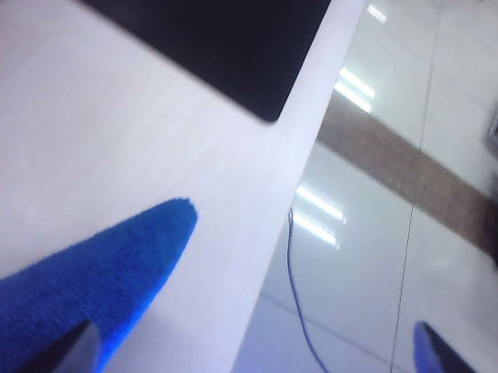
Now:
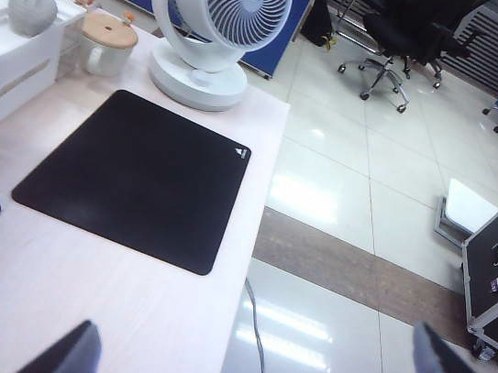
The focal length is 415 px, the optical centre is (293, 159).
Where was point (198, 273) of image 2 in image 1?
[264, 119]
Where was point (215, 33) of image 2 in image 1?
out of view
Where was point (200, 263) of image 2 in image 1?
[268, 107]
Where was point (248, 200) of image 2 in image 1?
[328, 45]
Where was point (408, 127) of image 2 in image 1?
[486, 18]
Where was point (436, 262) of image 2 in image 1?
[481, 169]
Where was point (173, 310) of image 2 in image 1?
[230, 156]
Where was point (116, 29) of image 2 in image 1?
out of view
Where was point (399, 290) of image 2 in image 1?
[437, 189]
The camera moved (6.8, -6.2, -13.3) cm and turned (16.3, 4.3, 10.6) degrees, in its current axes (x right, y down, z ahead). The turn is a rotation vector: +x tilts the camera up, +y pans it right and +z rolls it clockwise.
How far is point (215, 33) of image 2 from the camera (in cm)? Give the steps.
Match in image 1: out of view, so can't triangulate
Depth by eye ≈ 74.3 cm
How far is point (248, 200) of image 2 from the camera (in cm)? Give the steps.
Match in image 1: (328, 45)
Lens distortion: small
Corrected for the turn = (328, 45) rotated by (-16.3, -4.3, -10.6) degrees = (286, 164)
Parallax in x = 286 − 248 = 38 px
Pixels from centre = 286 − 293 = -7 px
Depth = (focal length × move right − pixels from centre × move ahead) ÷ parallax = (415 × 6.8 − (-7) × (-13.3)) ÷ 38 = (2822 − 93.1) ÷ 38 = 2728.9 ÷ 38 = 71.8 cm
